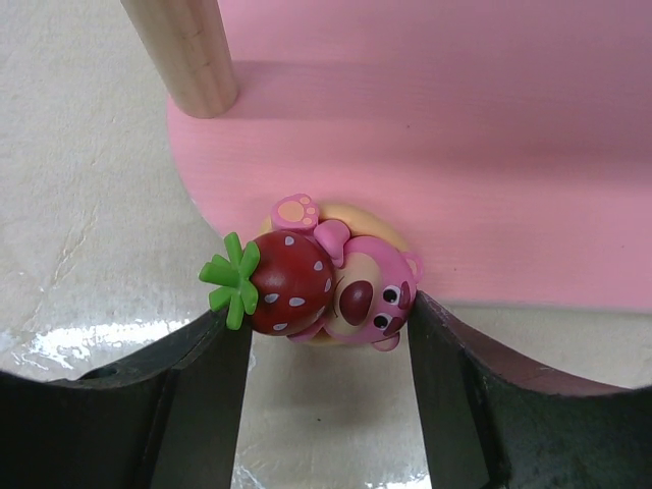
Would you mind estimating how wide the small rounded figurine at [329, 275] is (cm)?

6.3 centimetres

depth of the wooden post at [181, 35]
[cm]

13.4 centimetres

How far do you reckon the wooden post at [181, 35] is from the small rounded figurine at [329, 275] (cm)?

9.5 centimetres

